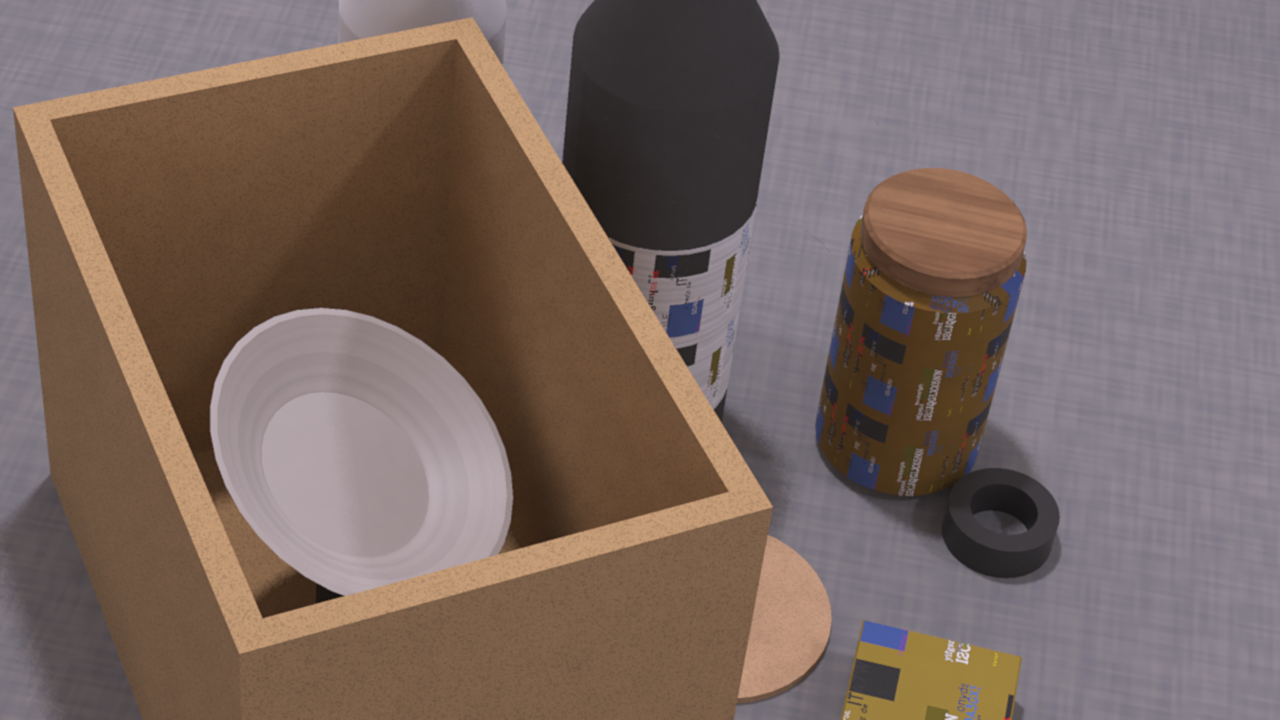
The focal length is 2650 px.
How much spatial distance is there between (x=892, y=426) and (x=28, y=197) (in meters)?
0.406

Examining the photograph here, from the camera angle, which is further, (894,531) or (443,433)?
(894,531)

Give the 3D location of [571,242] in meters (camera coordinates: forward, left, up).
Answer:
(1.055, 0.027, 0.047)

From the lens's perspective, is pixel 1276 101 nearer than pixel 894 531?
No

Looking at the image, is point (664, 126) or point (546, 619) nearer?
point (546, 619)

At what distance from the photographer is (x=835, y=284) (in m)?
1.368

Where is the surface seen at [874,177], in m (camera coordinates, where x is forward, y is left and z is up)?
(1.431, -0.127, 0.099)

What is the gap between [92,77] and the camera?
1.433m

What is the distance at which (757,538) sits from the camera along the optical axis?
966 millimetres

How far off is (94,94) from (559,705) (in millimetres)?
322

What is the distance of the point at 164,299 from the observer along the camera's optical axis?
1.166m

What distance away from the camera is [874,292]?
1.184 metres

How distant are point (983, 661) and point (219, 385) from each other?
0.354m

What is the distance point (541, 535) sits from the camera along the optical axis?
3.883ft

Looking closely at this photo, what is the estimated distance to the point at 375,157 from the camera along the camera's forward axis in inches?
45.66

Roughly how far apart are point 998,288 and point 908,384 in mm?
62

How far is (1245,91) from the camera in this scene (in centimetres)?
151.4
